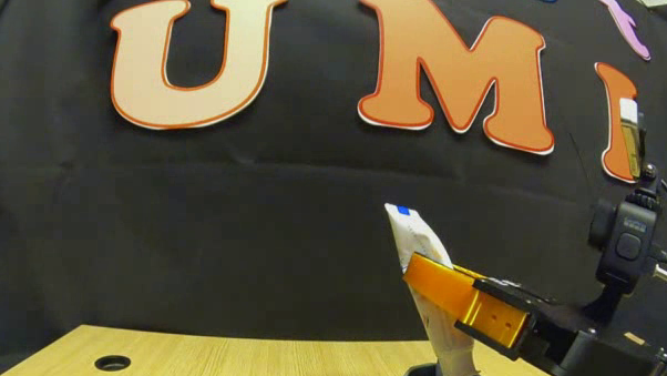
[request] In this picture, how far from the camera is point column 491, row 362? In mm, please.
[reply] 501 mm.
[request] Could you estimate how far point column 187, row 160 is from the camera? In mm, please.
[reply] 535 mm.
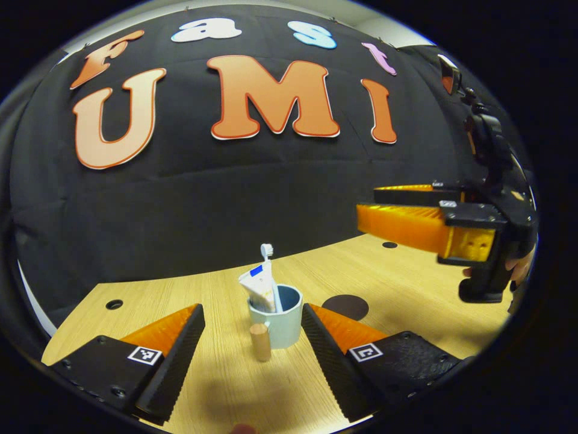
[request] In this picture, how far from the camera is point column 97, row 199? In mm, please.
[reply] 325 mm.
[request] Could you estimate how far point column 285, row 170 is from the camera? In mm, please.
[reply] 531 mm.
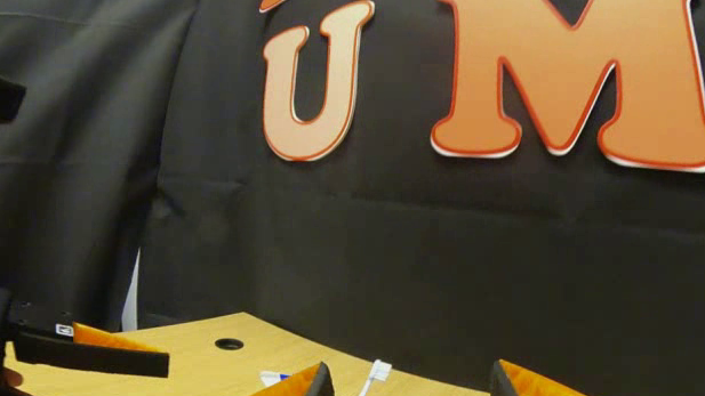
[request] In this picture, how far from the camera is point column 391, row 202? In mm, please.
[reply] 499 mm.
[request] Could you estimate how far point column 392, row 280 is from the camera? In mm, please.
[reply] 499 mm.
